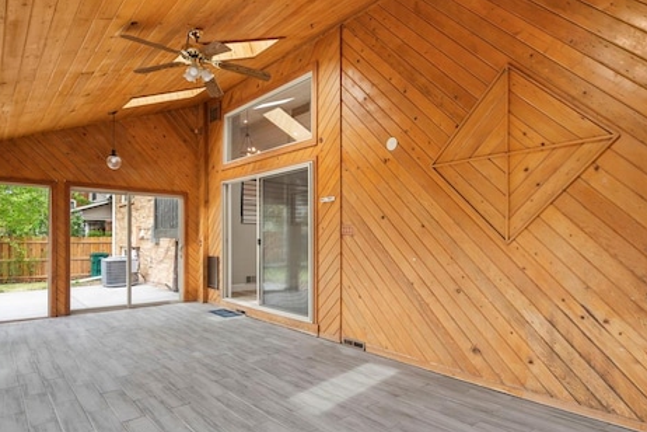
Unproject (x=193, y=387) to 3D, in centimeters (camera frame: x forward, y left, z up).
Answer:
(298, 108, -144)

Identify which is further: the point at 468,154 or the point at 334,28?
the point at 334,28

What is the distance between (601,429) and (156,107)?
6.94 metres

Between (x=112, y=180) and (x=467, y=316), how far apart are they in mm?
6006

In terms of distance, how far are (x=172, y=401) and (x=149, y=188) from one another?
4.94 metres

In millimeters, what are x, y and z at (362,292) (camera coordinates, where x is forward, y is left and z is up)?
(4187, -441, -889)

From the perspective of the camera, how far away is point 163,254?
7963mm

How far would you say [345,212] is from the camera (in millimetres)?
4451

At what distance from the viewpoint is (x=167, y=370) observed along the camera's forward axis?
3.36 metres

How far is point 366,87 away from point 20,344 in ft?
16.4

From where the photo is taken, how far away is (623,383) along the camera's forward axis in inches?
97.1

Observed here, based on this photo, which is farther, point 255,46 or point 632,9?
point 255,46

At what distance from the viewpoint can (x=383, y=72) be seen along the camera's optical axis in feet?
13.6

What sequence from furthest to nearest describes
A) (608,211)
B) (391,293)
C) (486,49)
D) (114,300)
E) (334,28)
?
(114,300)
(334,28)
(391,293)
(486,49)
(608,211)

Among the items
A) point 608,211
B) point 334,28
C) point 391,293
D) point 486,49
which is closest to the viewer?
point 608,211

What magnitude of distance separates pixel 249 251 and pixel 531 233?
4948 millimetres

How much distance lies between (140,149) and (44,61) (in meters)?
3.70

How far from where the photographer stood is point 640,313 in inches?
96.5

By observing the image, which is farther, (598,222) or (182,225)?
(182,225)

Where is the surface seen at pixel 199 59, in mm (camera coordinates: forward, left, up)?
(3613, 1168, 1452)

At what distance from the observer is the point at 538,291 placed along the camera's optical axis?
289cm

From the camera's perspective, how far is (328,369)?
3.45 meters

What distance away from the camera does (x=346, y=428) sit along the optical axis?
2.33m
